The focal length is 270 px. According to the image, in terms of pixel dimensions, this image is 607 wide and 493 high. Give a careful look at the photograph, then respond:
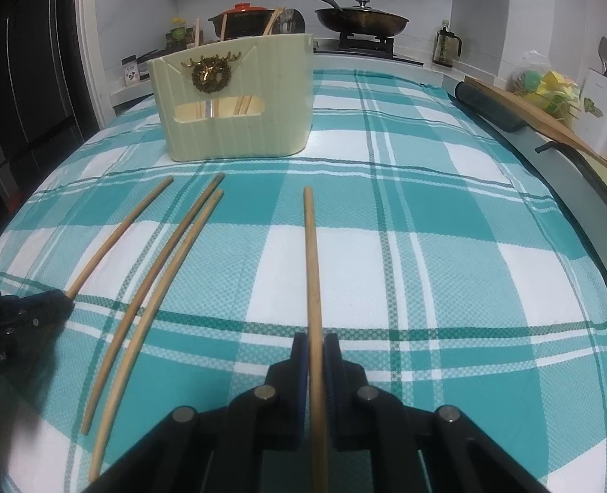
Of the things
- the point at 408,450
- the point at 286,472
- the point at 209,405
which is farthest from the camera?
the point at 209,405

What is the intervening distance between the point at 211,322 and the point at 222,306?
0.45 inches

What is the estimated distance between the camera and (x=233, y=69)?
18.8 cm

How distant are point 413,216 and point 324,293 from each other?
9.9 centimetres

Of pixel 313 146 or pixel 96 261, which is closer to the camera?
pixel 96 261

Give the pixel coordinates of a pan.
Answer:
[362,16]

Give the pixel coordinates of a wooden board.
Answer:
(534, 115)

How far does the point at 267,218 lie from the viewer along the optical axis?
19.1 cm

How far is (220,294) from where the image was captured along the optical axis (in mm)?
146

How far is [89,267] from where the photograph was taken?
16.3cm

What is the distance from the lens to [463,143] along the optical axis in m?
0.297

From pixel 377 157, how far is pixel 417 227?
106 mm

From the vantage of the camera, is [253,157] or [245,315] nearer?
[245,315]

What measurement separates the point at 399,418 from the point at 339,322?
0.255 ft

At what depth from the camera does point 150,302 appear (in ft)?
0.454

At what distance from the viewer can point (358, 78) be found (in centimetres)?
55.7

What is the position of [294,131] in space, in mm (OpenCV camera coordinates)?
(-9, -113, 242)

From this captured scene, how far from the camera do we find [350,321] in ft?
0.437

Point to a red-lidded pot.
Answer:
(244,11)

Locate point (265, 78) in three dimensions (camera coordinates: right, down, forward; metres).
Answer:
(-0.034, -0.147, 0.196)
